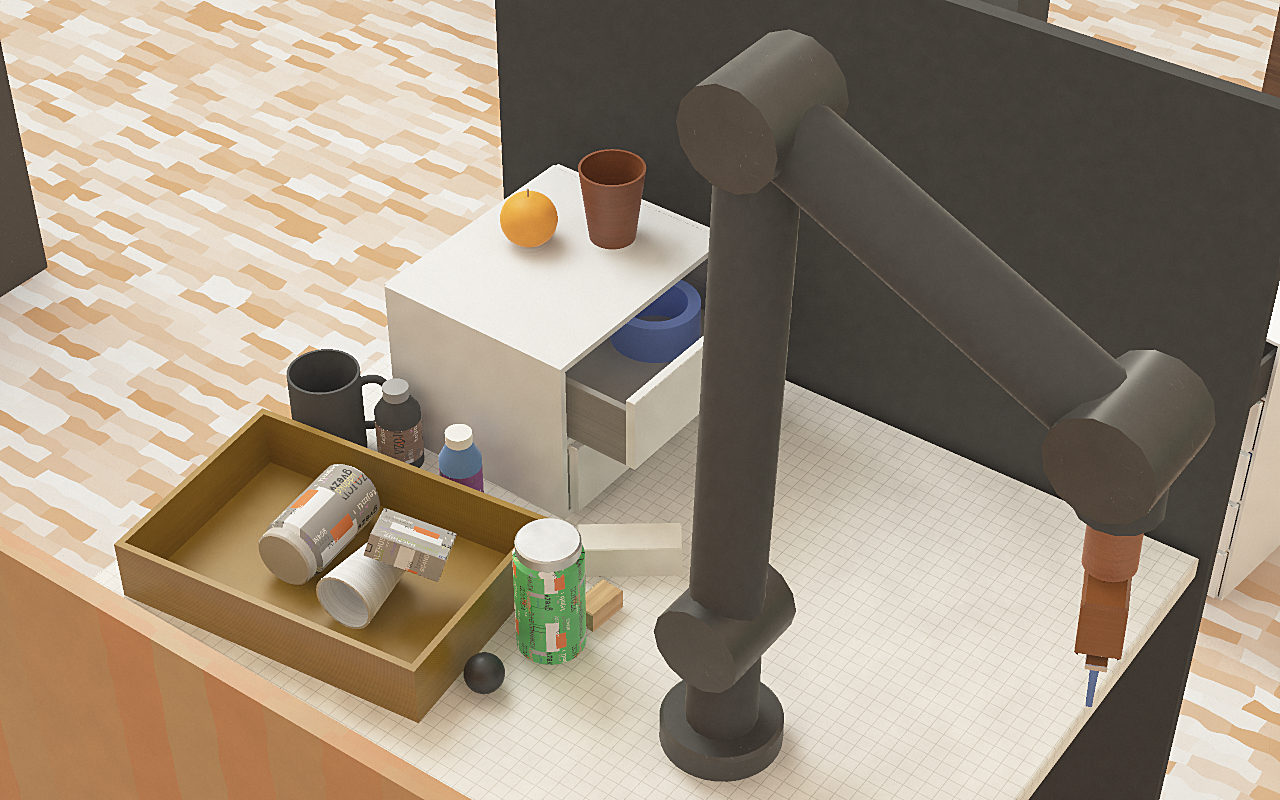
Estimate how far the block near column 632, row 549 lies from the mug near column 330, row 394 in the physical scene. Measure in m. 0.39 m.
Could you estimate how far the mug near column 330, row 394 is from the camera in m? 2.44 m.
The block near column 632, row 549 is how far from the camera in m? 2.35 m.
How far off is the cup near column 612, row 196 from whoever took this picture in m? 2.42 m.
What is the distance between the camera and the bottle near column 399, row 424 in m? 2.45 m.
